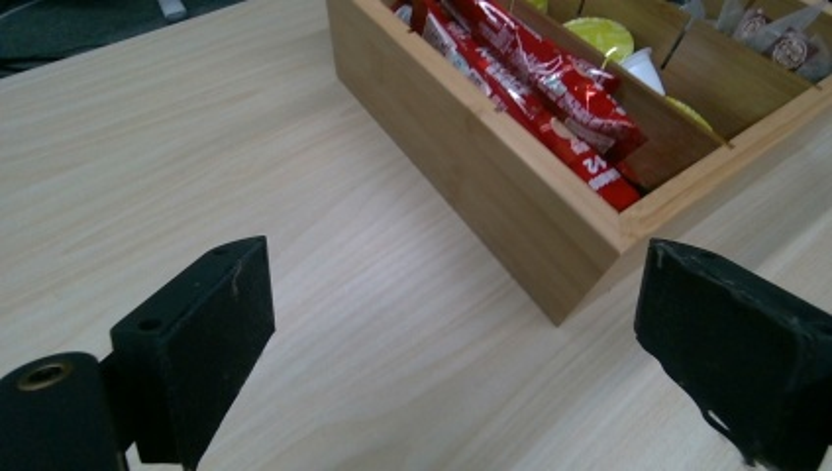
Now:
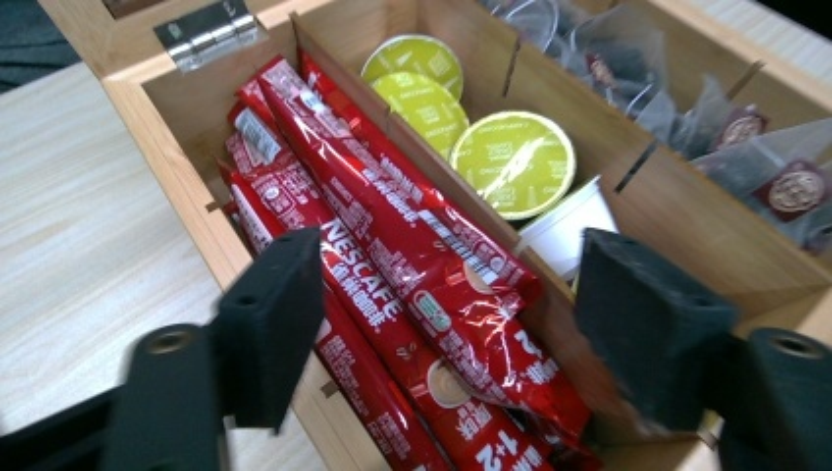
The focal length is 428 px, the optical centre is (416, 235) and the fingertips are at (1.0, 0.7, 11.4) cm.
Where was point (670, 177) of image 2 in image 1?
[703, 42]
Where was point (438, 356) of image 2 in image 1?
[555, 116]
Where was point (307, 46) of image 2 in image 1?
out of view
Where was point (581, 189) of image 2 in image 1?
[639, 52]
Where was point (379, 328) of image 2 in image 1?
[518, 99]
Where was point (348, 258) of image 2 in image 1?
[495, 65]
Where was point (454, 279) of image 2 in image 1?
[567, 68]
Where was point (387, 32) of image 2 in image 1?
out of view
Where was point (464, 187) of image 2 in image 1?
[571, 37]
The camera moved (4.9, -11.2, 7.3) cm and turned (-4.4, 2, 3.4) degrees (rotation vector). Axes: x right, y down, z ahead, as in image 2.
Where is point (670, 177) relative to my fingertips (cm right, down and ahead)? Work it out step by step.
Same point in image 1: (703, 42)
Lens distortion: small
Corrected for the turn = (703, 42) rotated by (4.4, -2, -3.4) degrees = (680, -11)
Parallax in y = -11 - 177 = -188 px
Pixels from centre = -11 - 235 = -246 px
Depth = (focal length × move down - pixels from centre × move ahead) / parallax = (428 × (-11.2) - (-246) × 7.3) / (-188) = (-4793.6 - (-1795.8)) / (-188) = -2997.8 / (-188) = 15.9 cm
Right of the camera = (x - centre x) × depth / focal length = (670 - 416) × 15.9 / 428 = 9.4 cm
Down from the camera = (y - centre y) × depth / focal length = (177 - 235) × 15.9 / 428 = -2.2 cm
Offset = (right, down, depth) - fingertips = (9.4, -2.2, 15.9) - (1.0, 0.7, 11.4) = (8.4, -2.9, 4.5) cm
Between the fingers? no
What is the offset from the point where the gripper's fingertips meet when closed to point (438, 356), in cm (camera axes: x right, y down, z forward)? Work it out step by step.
Same point in image 1: (555, 116)
Lens distortion: small
Corrected for the turn = (555, 116) rotated by (4.4, -2, -3.4) degrees = (534, 73)
Parallax in y = 73 - 356 = -283 px
Pixels from centre = 73 - 235 = -162 px
Depth = (focal length × move down - pixels from centre × move ahead) / parallax = (428 × (-11.2) - (-162) × 7.3) / (-283) = (-4793.6 - (-1182.6)) / (-283) = -3611 / (-283) = 12.8 cm
Right of the camera = (x - centre x) × depth / focal length = (438 - 416) × 12.8 / 428 = 0.7 cm
Down from the camera = (y - centre y) × depth / focal length = (356 - 235) × 12.8 / 428 = 3.6 cm
Offset = (right, down, depth) - fingertips = (0.7, 3.6, 12.8) - (1.0, 0.7, 11.4) = (-0.3, 2.9, 1.4) cm
Between the fingers? no
